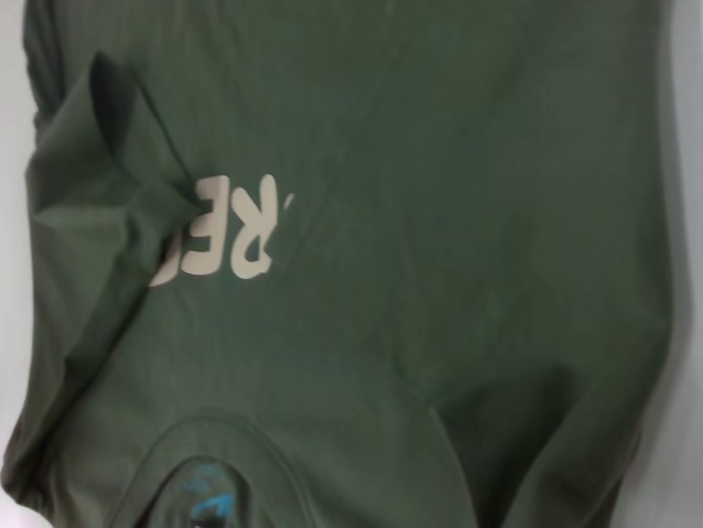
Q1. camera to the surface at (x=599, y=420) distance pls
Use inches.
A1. 8.0

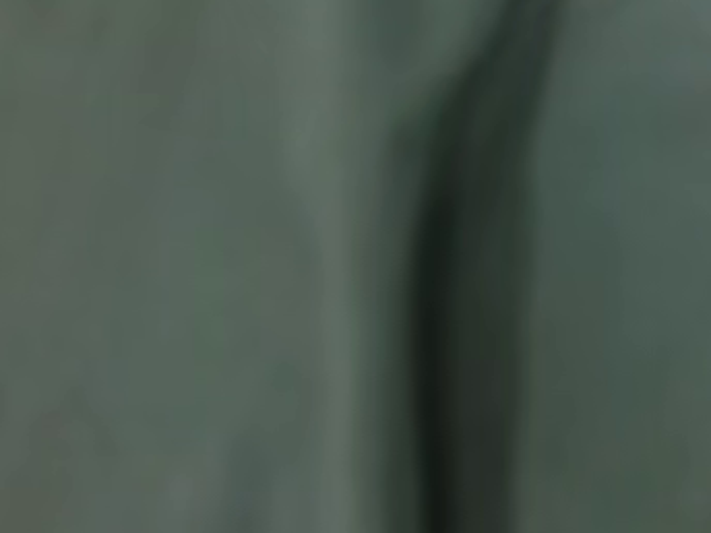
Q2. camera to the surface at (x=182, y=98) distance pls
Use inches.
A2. 10.8

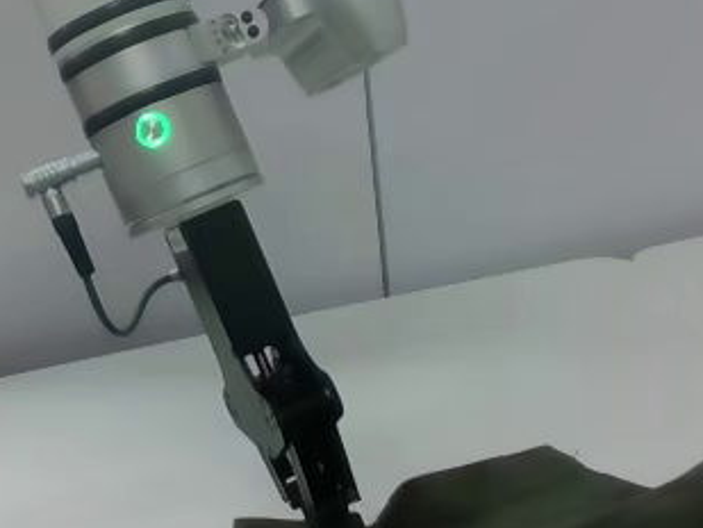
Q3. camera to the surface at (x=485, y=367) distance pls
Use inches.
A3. 31.2

